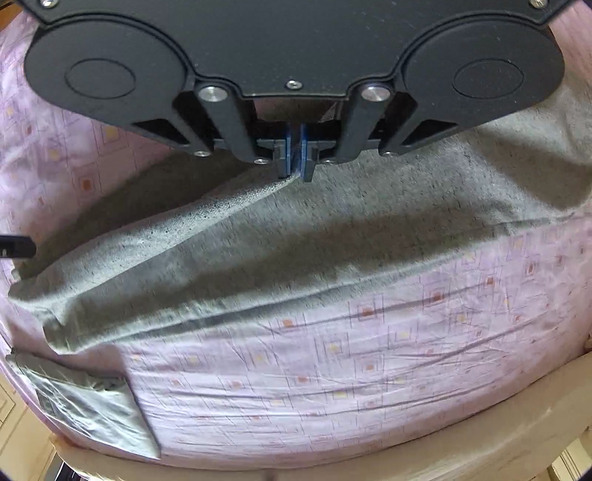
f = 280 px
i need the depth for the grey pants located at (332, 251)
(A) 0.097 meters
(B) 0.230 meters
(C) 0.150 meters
B
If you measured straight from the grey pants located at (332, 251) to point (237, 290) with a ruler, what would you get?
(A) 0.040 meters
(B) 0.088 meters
B
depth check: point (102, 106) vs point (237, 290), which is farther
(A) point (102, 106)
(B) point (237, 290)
B
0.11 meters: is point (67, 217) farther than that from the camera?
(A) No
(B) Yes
B
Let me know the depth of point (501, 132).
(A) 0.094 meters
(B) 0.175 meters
B
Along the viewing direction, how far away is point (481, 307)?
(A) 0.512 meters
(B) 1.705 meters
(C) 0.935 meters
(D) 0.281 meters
D
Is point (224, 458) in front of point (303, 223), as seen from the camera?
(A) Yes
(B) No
B
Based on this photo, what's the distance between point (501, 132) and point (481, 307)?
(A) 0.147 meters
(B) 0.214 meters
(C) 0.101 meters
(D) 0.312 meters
B
